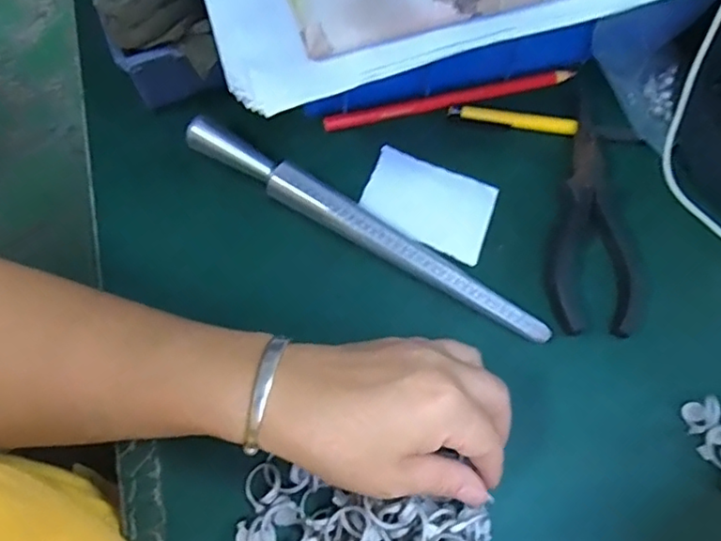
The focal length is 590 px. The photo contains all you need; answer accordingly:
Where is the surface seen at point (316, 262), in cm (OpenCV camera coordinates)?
(-2.6, -0.5, 35.3)

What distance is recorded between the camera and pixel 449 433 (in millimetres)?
249

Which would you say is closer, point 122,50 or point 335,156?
point 122,50

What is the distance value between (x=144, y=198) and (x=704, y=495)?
36.7 cm

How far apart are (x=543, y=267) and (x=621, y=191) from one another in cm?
7.7

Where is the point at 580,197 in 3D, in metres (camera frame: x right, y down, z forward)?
(0.133, -0.044, 0.354)

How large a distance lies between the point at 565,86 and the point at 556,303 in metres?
0.149

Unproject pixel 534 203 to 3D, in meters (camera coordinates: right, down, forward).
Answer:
(0.107, -0.041, 0.359)

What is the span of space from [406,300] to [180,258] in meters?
0.141

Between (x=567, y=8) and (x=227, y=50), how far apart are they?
171mm

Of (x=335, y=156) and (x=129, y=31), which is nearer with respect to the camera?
(x=129, y=31)

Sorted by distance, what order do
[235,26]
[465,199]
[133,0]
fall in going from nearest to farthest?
1. [235,26]
2. [133,0]
3. [465,199]

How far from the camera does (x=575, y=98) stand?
0.380 meters

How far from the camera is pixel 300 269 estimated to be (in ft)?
1.157

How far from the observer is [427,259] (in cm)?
33.6

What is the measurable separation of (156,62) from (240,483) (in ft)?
0.763

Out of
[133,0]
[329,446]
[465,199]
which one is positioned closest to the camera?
[329,446]

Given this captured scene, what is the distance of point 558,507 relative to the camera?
1.043 ft

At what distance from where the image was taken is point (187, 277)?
1.179ft

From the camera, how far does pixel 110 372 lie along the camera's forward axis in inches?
9.82

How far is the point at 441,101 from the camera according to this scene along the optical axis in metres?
0.377

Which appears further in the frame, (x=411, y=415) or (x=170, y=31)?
(x=170, y=31)

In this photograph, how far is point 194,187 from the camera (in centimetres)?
36.7
